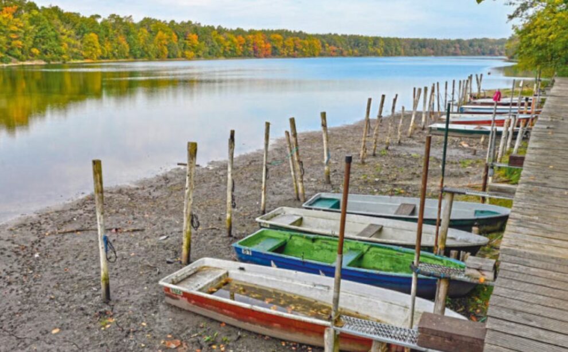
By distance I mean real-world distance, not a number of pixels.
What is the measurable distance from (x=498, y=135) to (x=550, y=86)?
4.96 metres

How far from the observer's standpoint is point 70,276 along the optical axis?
1020 cm

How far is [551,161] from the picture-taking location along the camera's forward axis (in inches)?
304

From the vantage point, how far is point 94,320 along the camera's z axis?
8.46m

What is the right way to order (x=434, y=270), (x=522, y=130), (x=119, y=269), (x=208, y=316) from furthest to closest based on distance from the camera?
(x=522, y=130), (x=119, y=269), (x=208, y=316), (x=434, y=270)

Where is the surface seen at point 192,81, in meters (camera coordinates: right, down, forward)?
(-13.53, -13.99, 67.00)

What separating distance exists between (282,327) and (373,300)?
1.62 metres

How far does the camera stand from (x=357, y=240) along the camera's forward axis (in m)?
10.4

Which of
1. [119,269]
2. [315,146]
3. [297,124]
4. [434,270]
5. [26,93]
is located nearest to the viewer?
[434,270]

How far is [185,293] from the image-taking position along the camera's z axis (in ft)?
27.6

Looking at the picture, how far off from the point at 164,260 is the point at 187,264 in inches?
26.5

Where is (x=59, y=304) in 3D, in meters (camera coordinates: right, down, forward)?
(-4.44, 2.55, 8.99)

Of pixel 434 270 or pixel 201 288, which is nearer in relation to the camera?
pixel 434 270

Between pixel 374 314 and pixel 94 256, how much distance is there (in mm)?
7255

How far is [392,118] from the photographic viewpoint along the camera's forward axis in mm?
23672

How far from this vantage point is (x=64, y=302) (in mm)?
9086

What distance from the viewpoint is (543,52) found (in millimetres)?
27656

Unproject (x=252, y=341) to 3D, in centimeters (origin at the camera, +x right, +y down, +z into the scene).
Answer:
(-54, 285, 781)

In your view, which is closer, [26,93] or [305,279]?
[305,279]

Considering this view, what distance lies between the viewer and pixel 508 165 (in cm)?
955

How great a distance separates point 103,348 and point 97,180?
309 cm

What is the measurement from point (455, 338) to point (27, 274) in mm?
9656

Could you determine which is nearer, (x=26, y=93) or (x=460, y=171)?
(x=460, y=171)
